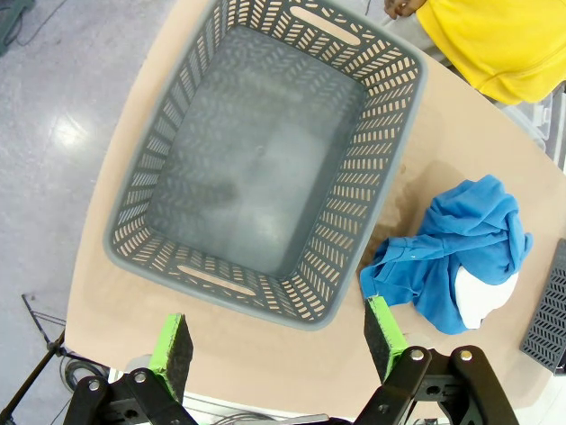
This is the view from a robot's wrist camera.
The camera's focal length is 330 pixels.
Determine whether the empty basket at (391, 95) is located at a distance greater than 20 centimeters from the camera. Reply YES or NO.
YES
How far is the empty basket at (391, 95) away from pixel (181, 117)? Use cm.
24.3 centimeters
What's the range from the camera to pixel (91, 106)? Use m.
1.097 meters
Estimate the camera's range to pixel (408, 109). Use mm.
298 millimeters
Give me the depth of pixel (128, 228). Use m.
0.294 meters
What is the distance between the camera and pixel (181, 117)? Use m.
0.353 meters
